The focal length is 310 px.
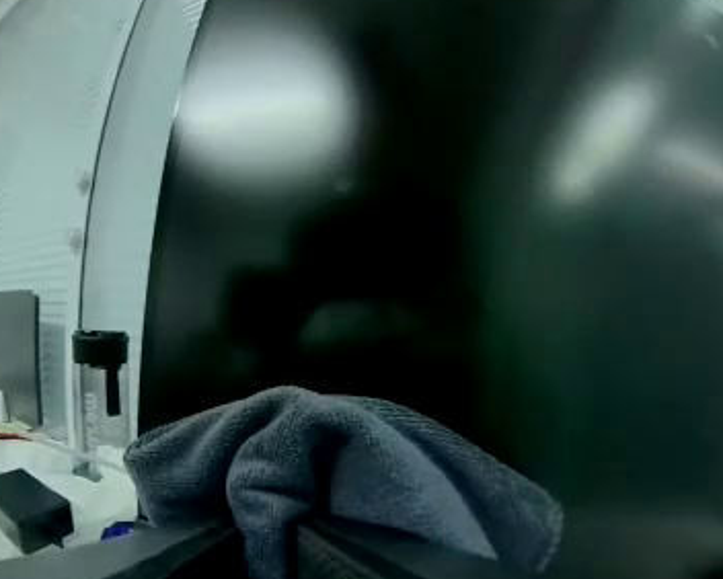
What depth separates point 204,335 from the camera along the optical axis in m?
0.109

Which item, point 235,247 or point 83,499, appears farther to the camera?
point 83,499

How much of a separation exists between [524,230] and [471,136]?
3.8 cm

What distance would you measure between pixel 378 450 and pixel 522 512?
0.158 ft

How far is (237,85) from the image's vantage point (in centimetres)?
12.8

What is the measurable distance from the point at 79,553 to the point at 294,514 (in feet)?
0.198

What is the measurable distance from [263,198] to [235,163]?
0.075 ft

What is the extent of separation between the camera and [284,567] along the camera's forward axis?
69 millimetres

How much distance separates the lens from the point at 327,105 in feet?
0.393

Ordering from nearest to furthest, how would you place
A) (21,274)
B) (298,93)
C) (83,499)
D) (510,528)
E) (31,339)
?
(510,528) < (298,93) < (83,499) < (31,339) < (21,274)

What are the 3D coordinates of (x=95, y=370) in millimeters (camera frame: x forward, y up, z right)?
(248, -78, -287)

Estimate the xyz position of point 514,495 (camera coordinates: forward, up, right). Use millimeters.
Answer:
(78, -56, 49)

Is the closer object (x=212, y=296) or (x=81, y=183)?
(x=212, y=296)

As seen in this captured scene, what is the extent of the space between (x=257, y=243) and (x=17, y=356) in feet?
1.938

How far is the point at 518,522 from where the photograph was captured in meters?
0.076

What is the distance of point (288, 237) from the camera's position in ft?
0.367

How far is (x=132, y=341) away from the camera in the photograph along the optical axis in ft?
1.068

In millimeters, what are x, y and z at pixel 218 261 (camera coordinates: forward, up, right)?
(113, 13, -54)

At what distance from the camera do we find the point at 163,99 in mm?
376

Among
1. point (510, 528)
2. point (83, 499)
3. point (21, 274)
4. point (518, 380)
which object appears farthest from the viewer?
point (21, 274)

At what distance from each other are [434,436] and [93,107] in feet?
2.246

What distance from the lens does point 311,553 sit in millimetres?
66

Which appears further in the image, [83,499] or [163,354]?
[83,499]
